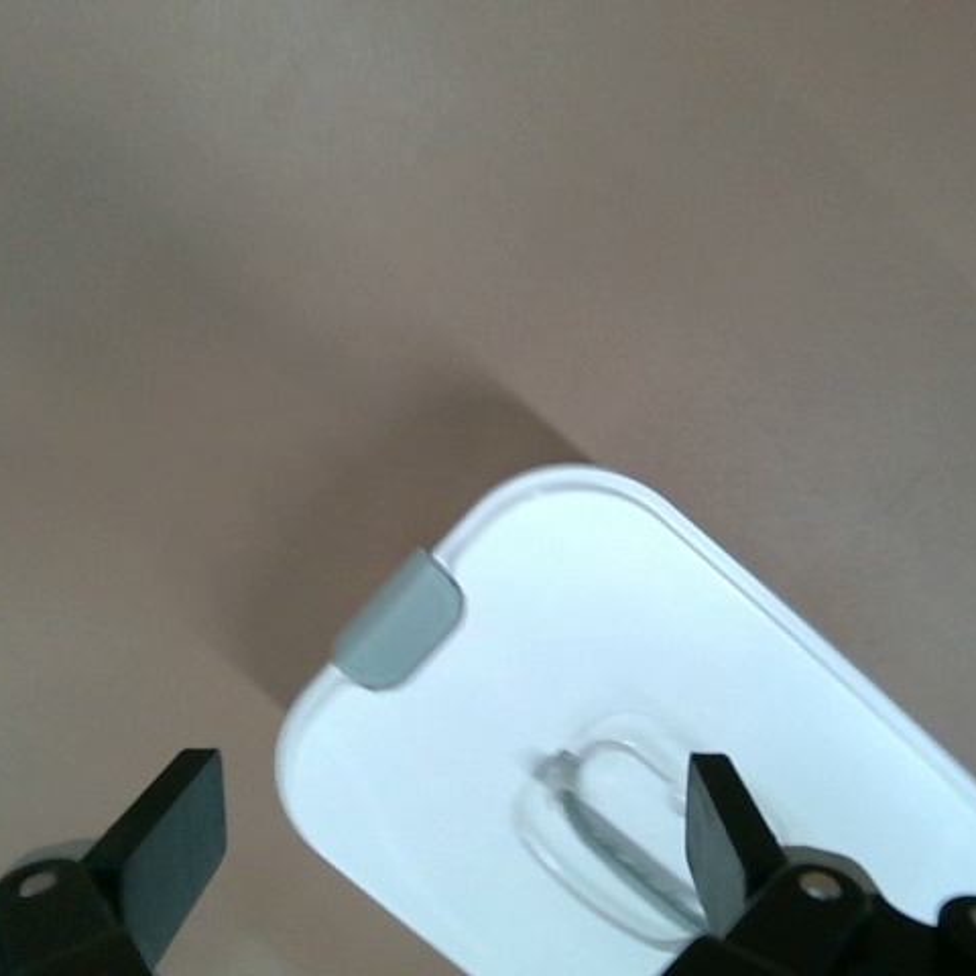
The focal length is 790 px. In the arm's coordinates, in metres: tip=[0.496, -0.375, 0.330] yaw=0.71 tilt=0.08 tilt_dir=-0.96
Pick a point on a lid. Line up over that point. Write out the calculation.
Lid: at (482, 761)
Where the gripper would land: (484, 570)
Offset right in the image ≈ -0.003 m
Offset up in the image ≈ -0.092 m
Image right, in the arm's axes = (cos(yaw), sin(yaw)) = (cos(0.71), sin(0.71)) = (0.758, 0.652)
Image up, in the arm's axes = (-sin(yaw), cos(yaw)) = (-0.652, 0.758)
Move = offset right * image right + offset up * image up = -0.003 * (0.758, 0.652) + (-0.092) * (-0.652, 0.758) = (0.058, -0.072) m
Goal = tip + move = (0.496, -0.375) + (0.058, -0.072) = (0.554, -0.447) m
Distance to move = sqrt(0.058^2 + (-0.072)^2) = 0.092 m
Lined up before the move (within 0.02 m)? 0.092 >= 0.02, so no
